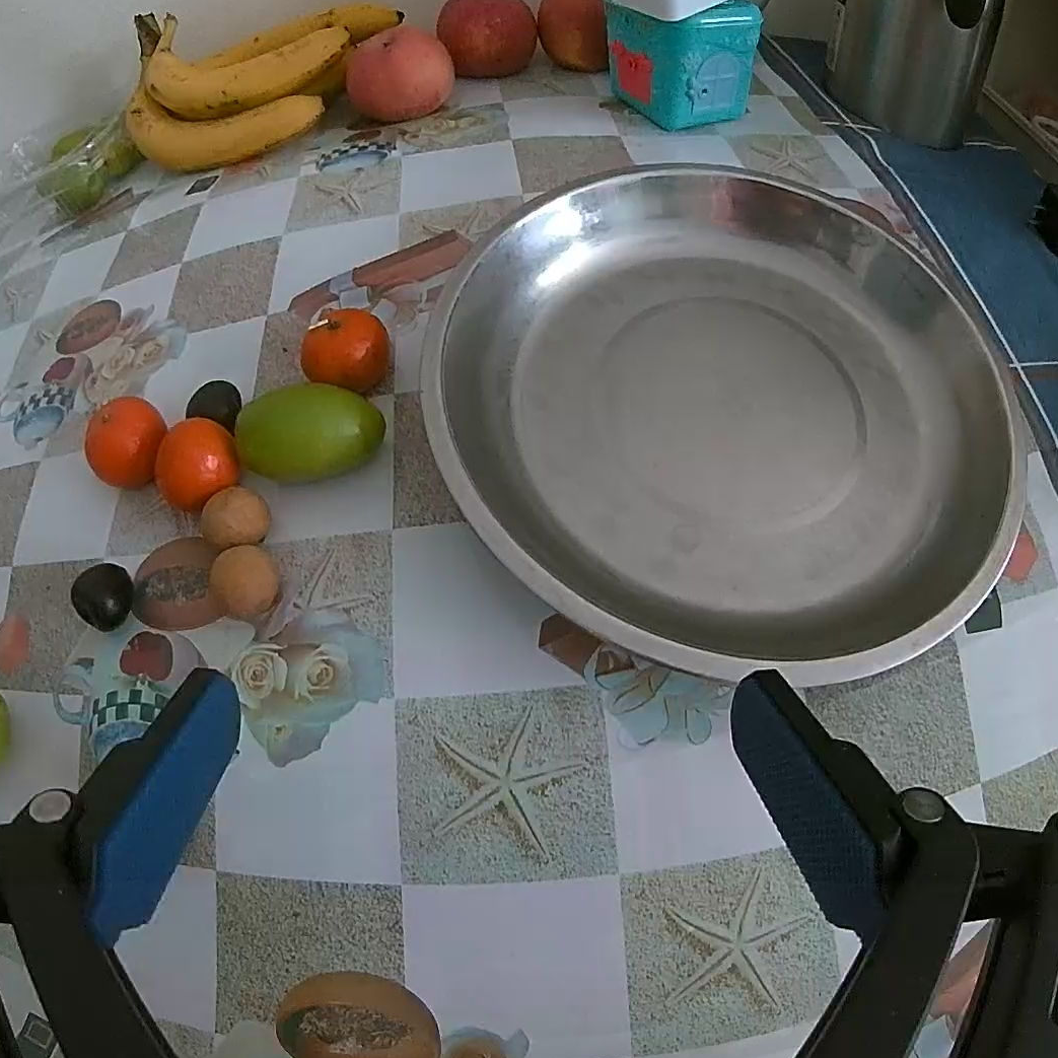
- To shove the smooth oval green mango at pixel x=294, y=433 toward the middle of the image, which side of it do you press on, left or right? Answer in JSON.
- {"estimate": "left"}
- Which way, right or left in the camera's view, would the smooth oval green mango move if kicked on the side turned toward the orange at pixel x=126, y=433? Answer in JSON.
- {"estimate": "right"}
